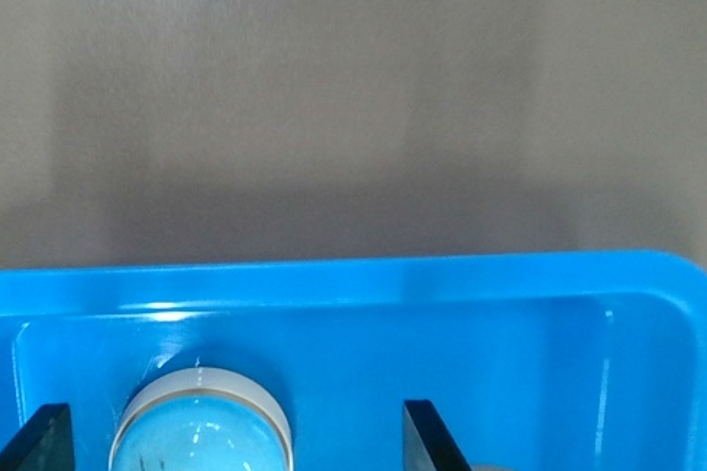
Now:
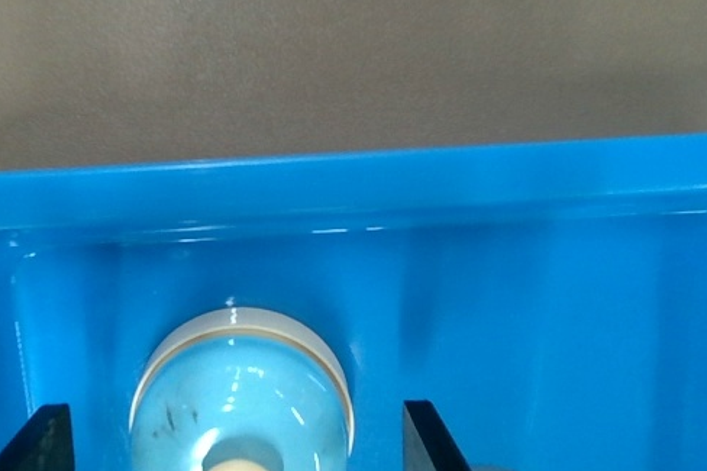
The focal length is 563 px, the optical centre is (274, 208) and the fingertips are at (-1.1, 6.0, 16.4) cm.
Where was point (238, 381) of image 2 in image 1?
[198, 434]
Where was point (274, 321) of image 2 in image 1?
[231, 381]
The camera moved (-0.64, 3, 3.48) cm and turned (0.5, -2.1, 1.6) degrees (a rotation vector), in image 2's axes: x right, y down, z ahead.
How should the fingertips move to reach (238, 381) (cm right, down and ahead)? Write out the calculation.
Same point in image 1: (198, 434)
Lens distortion: small
Corrected for the turn = (198, 434) rotated by (-0.5, 2.1, -1.6) degrees = (225, 441)
Shift in y = 441 - 381 = 60 px
Pixels from centre = 441 - 208 = 233 px
Depth = (focal length × move down - pixels from centre × move ahead) / shift = (563 × 3 - 233 × 3.48) / 60 = (1689 - 810.84) / 60 = 878.16 / 60 = 14.6 cm
Right of the camera = (x - centre x) × depth / focal length = (238 - 274) × 14.6 / 563 = -0.9 cm
Down from the camera = (y - centre y) × depth / focal length = (381 - 208) × 14.6 / 563 = 4.5 cm
From the fingertips = (right, down, depth) - fingertips = (-0.9, 4.5, 14.6) - (-1.1, 6.0, 16.4) = (0.2, -1.5, -1.8) cm
Is that point where the fingertips would close? maybe
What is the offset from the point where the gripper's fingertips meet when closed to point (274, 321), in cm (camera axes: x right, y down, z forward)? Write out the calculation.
Same point in image 1: (231, 381)
Lens distortion: small
Corrected for the turn = (231, 381) rotated by (-0.5, 2.1, -1.6) degrees = (257, 387)
Shift in y = 387 - 321 = 66 px
Pixels from centre = 387 - 208 = 179 px
Depth = (focal length × move down - pixels from centre × move ahead) / shift = (563 × 3 - 179 × 3.48) / 66 = (1689 - 622.92) / 66 = 1066.08 / 66 = 16.2 cm
Right of the camera = (x - centre x) × depth / focal length = (274 - 274) × 16.2 / 563 = 0.0 cm
Down from the camera = (y - centre y) × depth / focal length = (321 - 208) × 16.2 / 563 = 3.3 cm
From the fingertips = (right, down, depth) - fingertips = (0.0, 3.3, 16.2) - (-1.1, 6.0, 16.4) = (1.1, -2.7, -0.2) cm
Is that point where the fingertips would close? no
